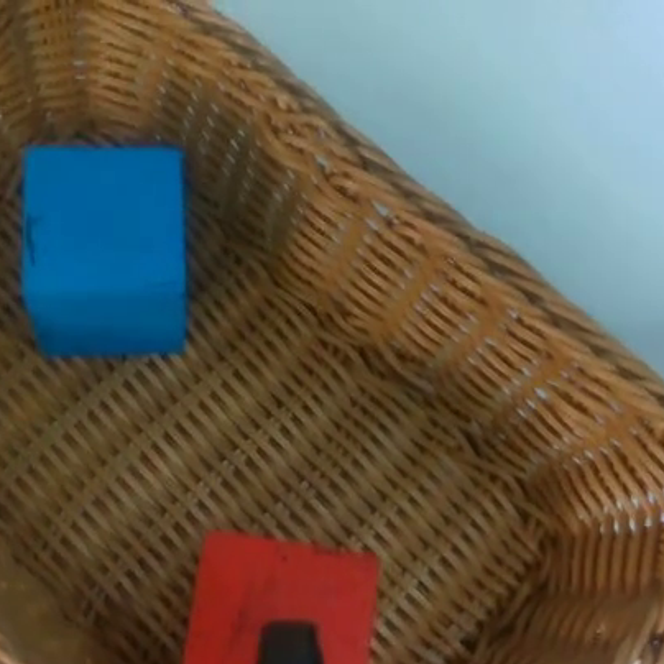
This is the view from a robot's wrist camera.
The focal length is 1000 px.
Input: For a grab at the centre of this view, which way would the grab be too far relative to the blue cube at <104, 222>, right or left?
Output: right
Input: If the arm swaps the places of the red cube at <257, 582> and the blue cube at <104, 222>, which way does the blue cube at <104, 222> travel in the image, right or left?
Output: right
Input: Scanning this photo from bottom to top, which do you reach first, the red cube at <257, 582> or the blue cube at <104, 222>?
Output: the red cube
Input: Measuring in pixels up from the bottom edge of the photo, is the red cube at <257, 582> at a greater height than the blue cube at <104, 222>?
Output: no
